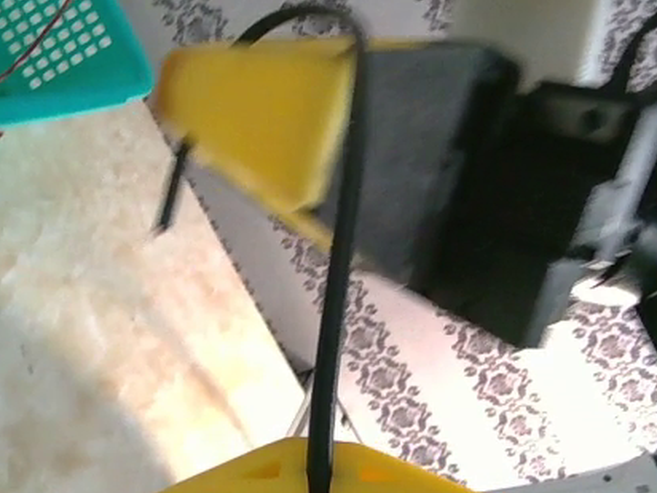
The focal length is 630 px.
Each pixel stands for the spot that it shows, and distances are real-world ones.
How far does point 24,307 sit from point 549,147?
15.21 inches

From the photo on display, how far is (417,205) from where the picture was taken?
0.15m

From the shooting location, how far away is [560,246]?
0.14m

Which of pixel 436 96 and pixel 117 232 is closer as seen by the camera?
pixel 436 96

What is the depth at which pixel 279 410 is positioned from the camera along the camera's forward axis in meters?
0.68

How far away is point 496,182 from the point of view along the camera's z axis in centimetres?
15.7

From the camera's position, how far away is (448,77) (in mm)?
139

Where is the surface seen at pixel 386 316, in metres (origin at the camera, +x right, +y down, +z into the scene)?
(0.071, 0.086, 0.775)

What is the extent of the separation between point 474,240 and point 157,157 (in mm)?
564

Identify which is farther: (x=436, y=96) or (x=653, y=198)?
(x=653, y=198)

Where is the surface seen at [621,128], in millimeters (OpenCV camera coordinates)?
(68, -27, 146)

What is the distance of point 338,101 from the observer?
12.4 centimetres

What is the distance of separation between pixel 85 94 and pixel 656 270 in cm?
34.8

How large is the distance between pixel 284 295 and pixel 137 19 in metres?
0.38

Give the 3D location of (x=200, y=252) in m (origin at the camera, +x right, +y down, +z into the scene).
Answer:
(-0.137, 0.007, 0.669)

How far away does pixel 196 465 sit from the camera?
52.8cm

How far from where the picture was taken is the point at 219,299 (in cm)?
66.6

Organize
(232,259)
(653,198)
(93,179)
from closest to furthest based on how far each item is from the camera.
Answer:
(653,198) → (93,179) → (232,259)

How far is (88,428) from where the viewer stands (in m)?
0.44

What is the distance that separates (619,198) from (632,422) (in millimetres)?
700

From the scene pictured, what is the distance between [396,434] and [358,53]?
75.6cm

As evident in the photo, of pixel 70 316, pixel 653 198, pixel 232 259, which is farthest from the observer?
pixel 232 259

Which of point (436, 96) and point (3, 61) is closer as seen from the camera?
point (436, 96)
